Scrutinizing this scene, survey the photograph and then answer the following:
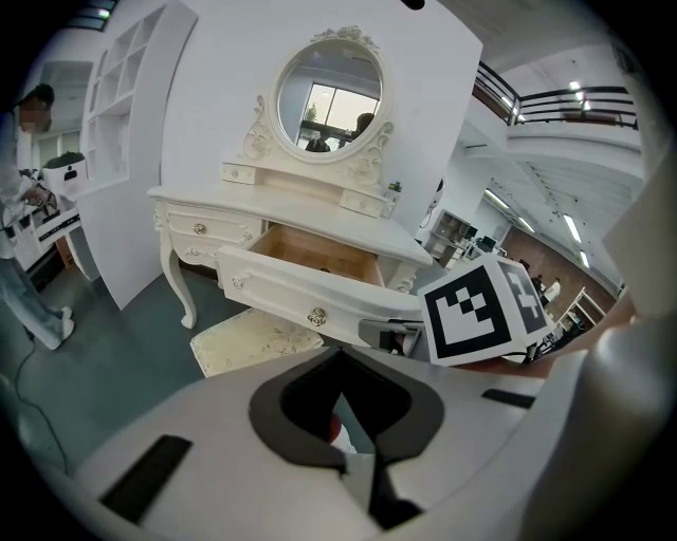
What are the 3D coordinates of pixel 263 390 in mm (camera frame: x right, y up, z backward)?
(-32, -52, -55)

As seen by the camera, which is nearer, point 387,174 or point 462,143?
point 387,174

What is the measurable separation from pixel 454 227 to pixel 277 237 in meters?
4.300

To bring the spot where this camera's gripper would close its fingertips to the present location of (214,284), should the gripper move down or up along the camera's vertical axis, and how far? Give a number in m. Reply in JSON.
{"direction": "down", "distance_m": 0.060}

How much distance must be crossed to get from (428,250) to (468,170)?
7.110 ft

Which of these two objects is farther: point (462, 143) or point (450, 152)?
point (462, 143)

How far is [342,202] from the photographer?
0.622 meters

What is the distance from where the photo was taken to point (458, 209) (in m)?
3.190

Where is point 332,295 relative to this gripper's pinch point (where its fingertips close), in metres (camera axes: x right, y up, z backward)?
(-0.016, 0.014, -0.132)

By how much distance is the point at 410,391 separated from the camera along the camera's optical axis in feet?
0.176

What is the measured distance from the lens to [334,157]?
2.011 feet

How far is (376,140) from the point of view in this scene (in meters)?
0.565

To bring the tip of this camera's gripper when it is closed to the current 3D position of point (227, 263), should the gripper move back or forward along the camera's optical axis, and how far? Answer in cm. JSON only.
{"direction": "forward", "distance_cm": 12.6}

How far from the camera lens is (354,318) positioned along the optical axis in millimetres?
253

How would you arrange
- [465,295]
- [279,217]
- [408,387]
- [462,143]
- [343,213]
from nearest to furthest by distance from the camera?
[408,387] < [465,295] < [279,217] < [343,213] < [462,143]

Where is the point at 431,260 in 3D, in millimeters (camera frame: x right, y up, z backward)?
(270, 27, -424)

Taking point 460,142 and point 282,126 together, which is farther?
point 460,142

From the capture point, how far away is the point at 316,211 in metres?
0.480

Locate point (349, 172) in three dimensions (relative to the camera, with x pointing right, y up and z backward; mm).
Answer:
(52, 435, -648)

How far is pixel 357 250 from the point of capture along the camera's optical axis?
1.603ft

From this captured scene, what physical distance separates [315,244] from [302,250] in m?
0.053

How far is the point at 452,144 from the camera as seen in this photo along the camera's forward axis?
0.566m

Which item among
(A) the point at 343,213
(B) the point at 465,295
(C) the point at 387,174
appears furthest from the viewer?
(C) the point at 387,174

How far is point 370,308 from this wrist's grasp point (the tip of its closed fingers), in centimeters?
13.4

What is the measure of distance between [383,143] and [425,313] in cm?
76.3

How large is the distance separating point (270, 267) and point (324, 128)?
717mm

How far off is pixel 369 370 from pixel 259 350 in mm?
444
